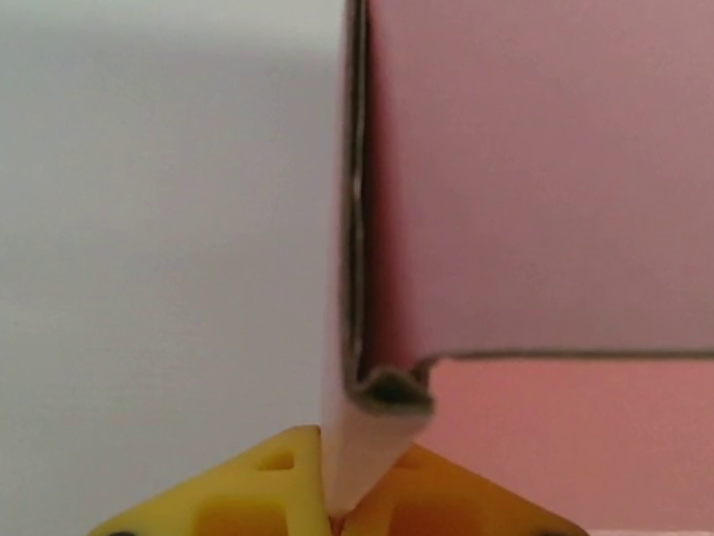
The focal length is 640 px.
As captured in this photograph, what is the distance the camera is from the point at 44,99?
0.29 m

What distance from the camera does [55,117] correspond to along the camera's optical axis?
285 millimetres

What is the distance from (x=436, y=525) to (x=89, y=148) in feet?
0.86

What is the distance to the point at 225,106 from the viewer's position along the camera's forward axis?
0.32 metres

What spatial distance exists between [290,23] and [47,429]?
25.0 cm

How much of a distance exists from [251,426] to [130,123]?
6.04 inches

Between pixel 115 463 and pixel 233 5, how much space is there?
251 mm

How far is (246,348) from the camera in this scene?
0.876 feet

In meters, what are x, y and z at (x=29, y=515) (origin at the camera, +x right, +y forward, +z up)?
(-0.112, 0.217, -0.085)

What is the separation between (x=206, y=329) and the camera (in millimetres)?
265

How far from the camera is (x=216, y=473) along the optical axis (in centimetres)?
7.8

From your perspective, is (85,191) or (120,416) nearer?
(120,416)

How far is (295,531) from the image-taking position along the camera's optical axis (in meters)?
0.07

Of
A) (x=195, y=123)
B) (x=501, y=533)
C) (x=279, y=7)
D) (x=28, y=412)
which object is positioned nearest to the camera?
(x=501, y=533)

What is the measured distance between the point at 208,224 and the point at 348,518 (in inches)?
9.16

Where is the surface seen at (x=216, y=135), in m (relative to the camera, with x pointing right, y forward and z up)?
(-0.070, 0.309, 0.066)

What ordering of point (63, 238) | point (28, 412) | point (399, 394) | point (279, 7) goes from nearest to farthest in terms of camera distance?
point (399, 394) → point (28, 412) → point (63, 238) → point (279, 7)

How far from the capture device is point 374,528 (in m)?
0.07

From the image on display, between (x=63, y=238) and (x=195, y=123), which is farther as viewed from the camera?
(x=195, y=123)

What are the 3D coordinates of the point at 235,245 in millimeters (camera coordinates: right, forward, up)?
(-55, 286, 10)

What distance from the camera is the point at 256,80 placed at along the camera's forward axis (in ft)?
1.09

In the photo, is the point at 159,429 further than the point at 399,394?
Yes

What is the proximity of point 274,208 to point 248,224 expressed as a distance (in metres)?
0.02
